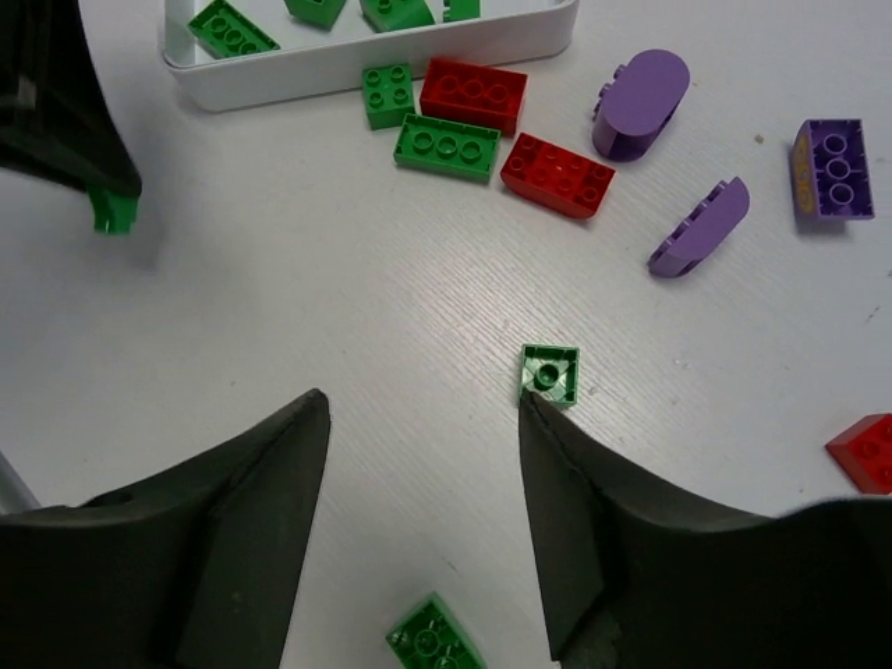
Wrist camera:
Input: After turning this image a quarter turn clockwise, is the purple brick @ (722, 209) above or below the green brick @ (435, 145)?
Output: below
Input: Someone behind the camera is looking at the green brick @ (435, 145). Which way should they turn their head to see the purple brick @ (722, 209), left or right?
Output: right
